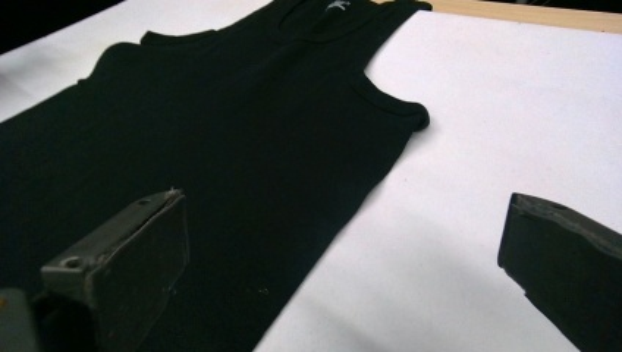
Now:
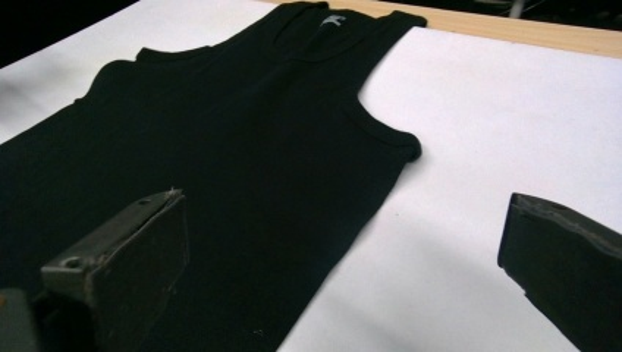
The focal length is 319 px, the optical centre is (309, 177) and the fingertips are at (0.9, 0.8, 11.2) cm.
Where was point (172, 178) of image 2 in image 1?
[174, 154]
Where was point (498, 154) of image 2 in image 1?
[505, 124]
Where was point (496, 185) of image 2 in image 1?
[504, 152]
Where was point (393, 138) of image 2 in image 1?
[400, 108]
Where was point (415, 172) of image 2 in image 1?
[423, 140]
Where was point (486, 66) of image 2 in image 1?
[492, 44]
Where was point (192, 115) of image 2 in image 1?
[197, 91]
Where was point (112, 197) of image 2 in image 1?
[114, 168]
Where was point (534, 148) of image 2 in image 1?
[543, 118]
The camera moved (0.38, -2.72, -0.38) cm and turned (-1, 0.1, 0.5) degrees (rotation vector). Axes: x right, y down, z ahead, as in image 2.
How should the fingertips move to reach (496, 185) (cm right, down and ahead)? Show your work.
In image 1: (504, 152)
Lens distortion: small
Corrected for the turn = (504, 152) rotated by (1, -0.1, -0.5) degrees = (503, 145)
Disparity in y = 145 - 185 = -40 px
Pixels from centre = 145 - 177 = -32 px
Depth = (focal length * move down - pixels from centre * move ahead) / disparity = (319 * (-2.72) - (-32) * (-0.38)) / (-40) = (-867.68 - 12.16) / (-40) = -879.84 / (-40) = 22.0 cm
Right of the camera = (x - centre x) * depth / focal length = (496 - 309) * 22.0 / 319 = 12.9 cm
Down from the camera = (y - centre y) * depth / focal length = (185 - 177) * 22.0 / 319 = 0.6 cm
Offset = (right, down, depth) - fingertips = (12.9, 0.6, 22.0) - (0.9, 0.8, 11.2) = (12.0, -0.2, 10.8) cm
Is that point where the fingertips would close? no
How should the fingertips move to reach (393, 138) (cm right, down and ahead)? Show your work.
In image 1: (400, 108)
Lens distortion: small
Corrected for the turn = (400, 108) rotated by (1, -0.1, -0.5) degrees = (399, 101)
Disparity in y = 101 - 138 = -37 px
Pixels from centre = 101 - 177 = -76 px
Depth = (focal length * move down - pixels from centre * move ahead) / disparity = (319 * (-2.72) - (-76) * (-0.38)) / (-37) = (-867.68 - 28.88) / (-37) = -896.56 / (-37) = 24.2 cm
Right of the camera = (x - centre x) * depth / focal length = (393 - 309) * 24.2 / 319 = 6.4 cm
Down from the camera = (y - centre y) * depth / focal length = (138 - 177) * 24.2 / 319 = -3.0 cm
Offset = (right, down, depth) - fingertips = (6.4, -3.0, 24.2) - (0.9, 0.8, 11.2) = (5.5, -3.8, 13.0) cm
Is that point where the fingertips would close? no
